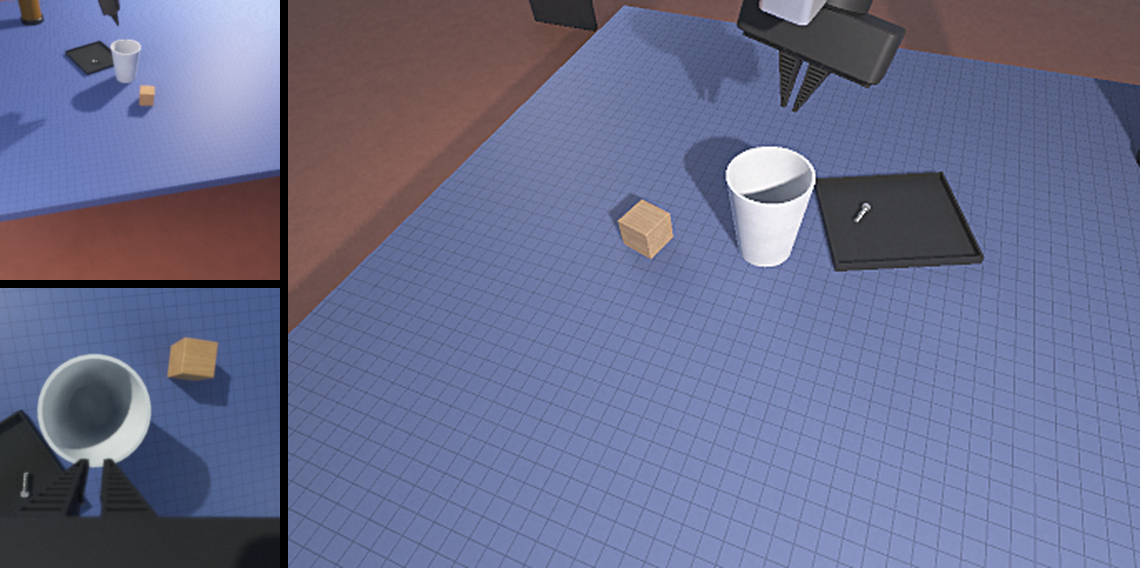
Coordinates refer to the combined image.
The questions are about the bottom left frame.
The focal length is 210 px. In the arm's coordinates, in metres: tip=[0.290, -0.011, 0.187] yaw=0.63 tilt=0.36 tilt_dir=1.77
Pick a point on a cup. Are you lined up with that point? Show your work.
Cup: at (94, 410)
Where the gripper would land: (88, 422)
Offset right in the picture ~ 0.007 m
Offset up in the picture ~ 0.016 m
Picture right, in the arm's axes = (cos(yaw), sin(yaw)) = (cos(0.63), sin(0.63)) = (0.808, 0.589)
Picture up, in the arm's axes = (-sin(yaw), cos(yaw)) = (-0.589, 0.808)
Move = offset right * picture right + offset up * picture up = 0.007 * (0.808, 0.589) + 0.016 * (-0.589, 0.808) = (-0.004, 0.017) m
Goal = tip + move = (0.290, -0.011) + (-0.004, 0.017) = (0.286, 0.006) m
Distance to move = sqrt((-0.004)**2 + 0.017**2) = 0.017 m
Lined up (within 0.02 m)? 0.017 < 0.02, so yes
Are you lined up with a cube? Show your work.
Cube: at (193, 359)
Where the gripper would land: (88, 422)
Offset right in the picture ~ 0.120 m
Offset up in the picture ~ 0.075 m
Picture right, in the arm's axes = (cos(yaw), sin(yaw)) = (cos(0.63), sin(0.63)) = (0.808, 0.589)
Picture up, in the arm's axes = (-sin(yaw), cos(yaw)) = (-0.589, 0.808)
Move = offset right * picture right + offset up * picture up = 0.120 * (0.808, 0.589) + 0.075 * (-0.589, 0.808) = (0.053, 0.131) m
Goal = tip + move = (0.290, -0.011) + (0.053, 0.131) = (0.343, 0.120) m
Distance to move = sqrt(0.053**2 + 0.131**2) = 0.141 m
Lined up (within 0.02 m)? 0.141 >= 0.02, so no
